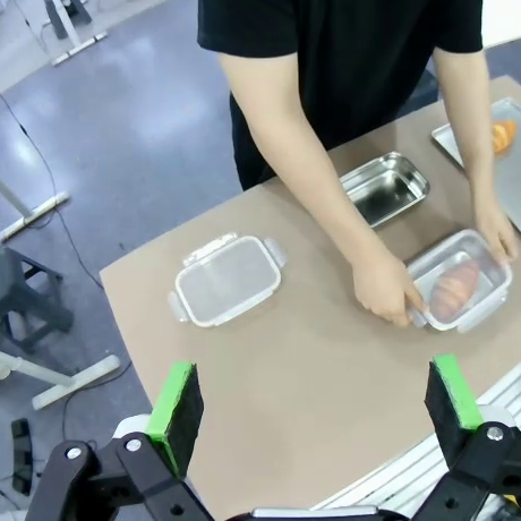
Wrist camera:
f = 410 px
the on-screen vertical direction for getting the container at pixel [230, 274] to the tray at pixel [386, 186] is up
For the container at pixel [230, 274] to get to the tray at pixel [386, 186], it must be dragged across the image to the right.
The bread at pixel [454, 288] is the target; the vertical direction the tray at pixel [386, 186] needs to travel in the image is down.
